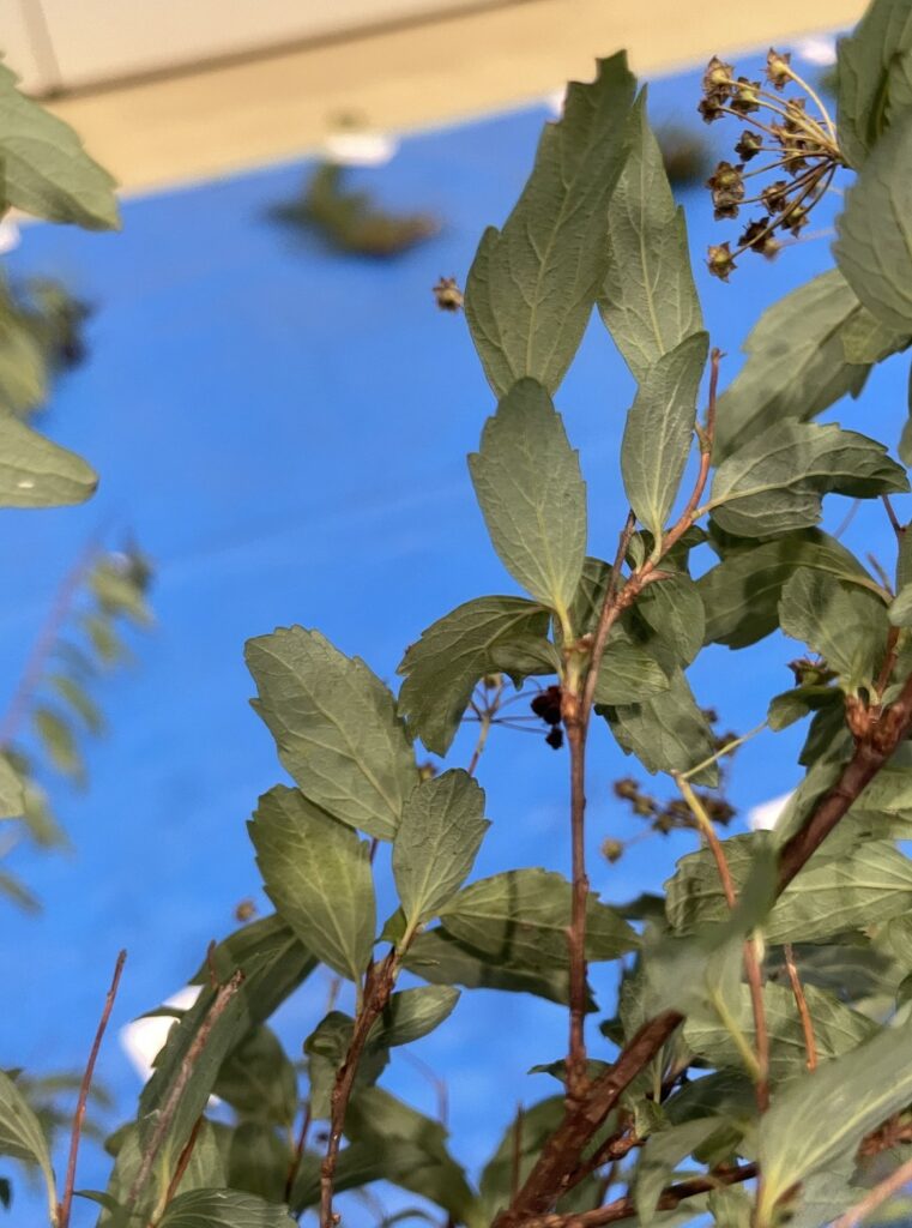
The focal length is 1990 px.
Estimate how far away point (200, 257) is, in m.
0.733
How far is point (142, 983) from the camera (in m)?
0.521
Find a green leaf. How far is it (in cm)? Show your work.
Location: (551, 239)
Edge pixels: (497, 396), (620, 54)
Span in pixels = sqrt((620 - 497)^2 + (396 - 54)^2) = 363 px
Actual span: about 4.2 cm
Depth = focal length * actual span / span in pixels = 1990 * 4.2 / 363 = 23.0 cm
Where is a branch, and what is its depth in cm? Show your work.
Location: (183, 1082)
Edge pixels: (127, 1203), (240, 969)
Span in pixels = sqrt((240 - 127)^2 + (1203 - 969)^2) = 260 px
Actual span: about 3.1 cm
Depth = focal length * actual span / span in pixels = 1990 * 3.1 / 260 = 23.7 cm
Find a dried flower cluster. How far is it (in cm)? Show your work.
Location: (777, 139)
Edge pixels: (765, 254), (772, 50)
Span in pixels = sqrt((772 - 765)^2 + (254 - 50)^2) = 204 px
Actual span: about 2.8 cm
Depth = focal length * actual span / span in pixels = 1990 * 2.8 / 204 = 27.3 cm
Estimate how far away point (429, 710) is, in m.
0.252
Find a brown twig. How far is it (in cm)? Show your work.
Location: (749, 943)
Edge pixels: (682, 776), (768, 1106)
Span in pixels = sqrt((768 - 682)^2 + (1106 - 776)^2) = 341 px
Actual span: about 3.7 cm
Depth = focal length * actual span / span in pixels = 1990 * 3.7 / 341 = 21.6 cm
